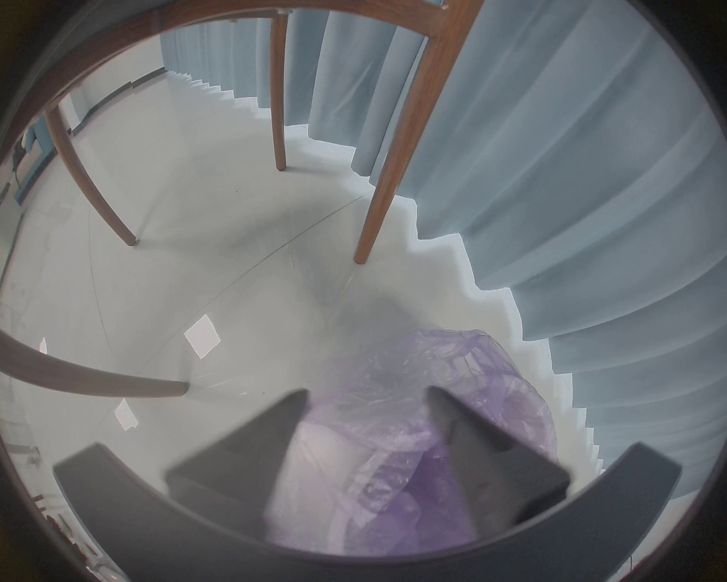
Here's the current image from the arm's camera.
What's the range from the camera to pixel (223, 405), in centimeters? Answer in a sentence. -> Seen from the camera, pixel (223, 405) lies at a depth of 25.1 centimeters.
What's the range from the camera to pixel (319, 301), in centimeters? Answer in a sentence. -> Seen from the camera, pixel (319, 301) lies at a depth of 35.6 centimeters.
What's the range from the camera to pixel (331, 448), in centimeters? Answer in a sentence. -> Seen from the camera, pixel (331, 448) lies at a depth of 26.5 centimeters.
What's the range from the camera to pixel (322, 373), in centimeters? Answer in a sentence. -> Seen from the camera, pixel (322, 373) lies at a depth of 31.3 centimeters.
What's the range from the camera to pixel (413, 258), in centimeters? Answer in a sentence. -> Seen from the camera, pixel (413, 258) lies at a depth of 44.6 centimeters.
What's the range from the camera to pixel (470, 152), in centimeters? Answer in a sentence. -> Seen from the camera, pixel (470, 152) lies at a depth of 27.0 centimeters.
